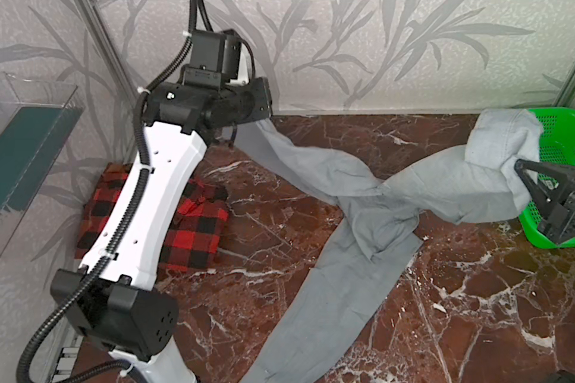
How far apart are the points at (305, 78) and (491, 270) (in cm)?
67.5
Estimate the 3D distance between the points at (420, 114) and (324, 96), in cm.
28.1
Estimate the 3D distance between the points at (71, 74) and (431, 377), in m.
0.990
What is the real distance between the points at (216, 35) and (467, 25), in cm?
73.2
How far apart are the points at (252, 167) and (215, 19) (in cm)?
37.5
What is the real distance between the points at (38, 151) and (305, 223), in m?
0.558
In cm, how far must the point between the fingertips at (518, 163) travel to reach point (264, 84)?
38.4
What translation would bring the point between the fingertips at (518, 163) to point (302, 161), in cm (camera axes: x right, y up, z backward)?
-28.8, -0.3, -27.5
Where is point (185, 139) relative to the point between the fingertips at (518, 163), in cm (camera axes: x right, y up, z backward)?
-40.1, 2.8, 4.7
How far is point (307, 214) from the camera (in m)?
1.044
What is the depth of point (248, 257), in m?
0.965
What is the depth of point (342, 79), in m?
1.211
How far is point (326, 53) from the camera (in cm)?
114.8
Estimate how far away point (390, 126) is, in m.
1.226
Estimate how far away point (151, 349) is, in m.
0.478
